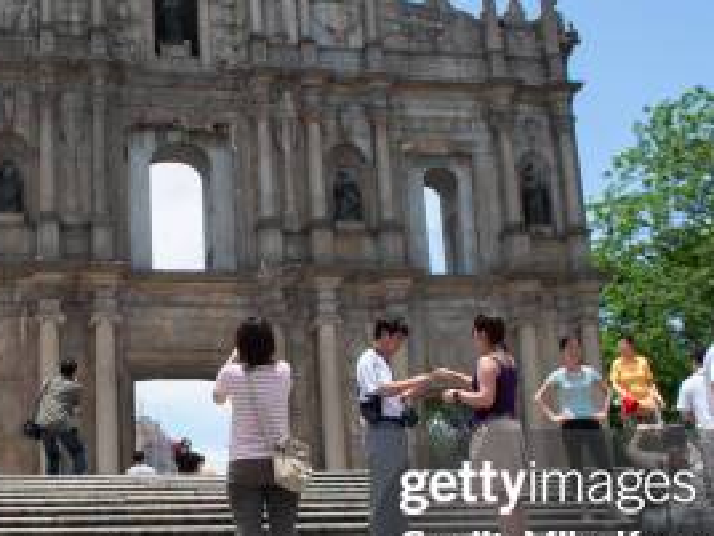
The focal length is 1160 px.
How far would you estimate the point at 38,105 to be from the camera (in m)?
22.6

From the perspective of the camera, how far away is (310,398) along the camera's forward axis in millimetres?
22463

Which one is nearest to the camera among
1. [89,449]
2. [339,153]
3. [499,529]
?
[499,529]

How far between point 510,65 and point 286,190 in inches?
246

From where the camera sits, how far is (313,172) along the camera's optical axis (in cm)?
2377

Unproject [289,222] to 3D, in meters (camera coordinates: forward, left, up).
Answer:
(23.26, 1.37, 0.91)

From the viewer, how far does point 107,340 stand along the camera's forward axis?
69.6 ft

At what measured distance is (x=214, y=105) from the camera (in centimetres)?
2412

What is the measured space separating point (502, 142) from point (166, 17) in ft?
25.4

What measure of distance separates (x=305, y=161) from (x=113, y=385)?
626 centimetres

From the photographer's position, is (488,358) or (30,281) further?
(30,281)

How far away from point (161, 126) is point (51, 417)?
10.7 meters

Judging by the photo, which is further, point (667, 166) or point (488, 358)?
point (667, 166)

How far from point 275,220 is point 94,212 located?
3.60 metres

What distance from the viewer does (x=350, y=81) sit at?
24.8m

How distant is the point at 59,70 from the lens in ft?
75.1

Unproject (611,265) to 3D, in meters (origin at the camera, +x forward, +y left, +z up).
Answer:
(32.57, -6.85, 0.05)

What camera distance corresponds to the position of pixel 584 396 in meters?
9.37

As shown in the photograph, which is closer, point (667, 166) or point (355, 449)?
point (355, 449)

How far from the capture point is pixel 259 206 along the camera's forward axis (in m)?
23.4

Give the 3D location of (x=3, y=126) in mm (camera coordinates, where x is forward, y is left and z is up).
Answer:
(22434, 6969, 2809)

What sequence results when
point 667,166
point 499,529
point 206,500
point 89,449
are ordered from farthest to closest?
point 667,166 → point 89,449 → point 206,500 → point 499,529

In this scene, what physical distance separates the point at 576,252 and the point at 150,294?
29.9 feet
